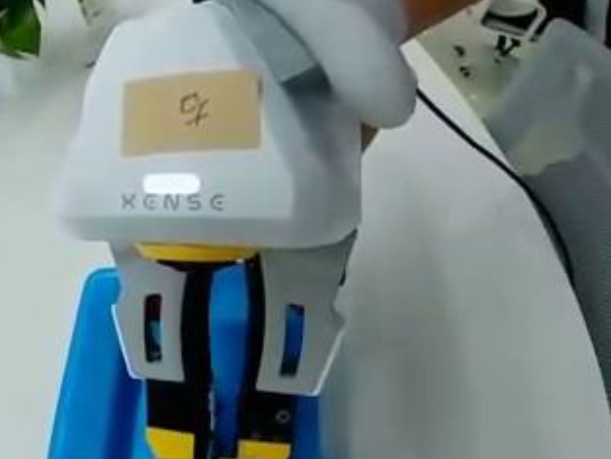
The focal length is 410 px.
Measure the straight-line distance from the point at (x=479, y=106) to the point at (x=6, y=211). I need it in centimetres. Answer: Approximately 201.4 centimetres.
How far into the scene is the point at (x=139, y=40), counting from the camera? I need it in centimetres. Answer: The depth is 7.2 centimetres.
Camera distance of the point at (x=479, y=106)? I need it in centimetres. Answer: About 185.4 centimetres from the camera.
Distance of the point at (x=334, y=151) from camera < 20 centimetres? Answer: Yes.
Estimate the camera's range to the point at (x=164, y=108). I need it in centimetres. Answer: Depth: 6.9 centimetres.
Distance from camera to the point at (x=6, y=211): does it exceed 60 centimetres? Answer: No.
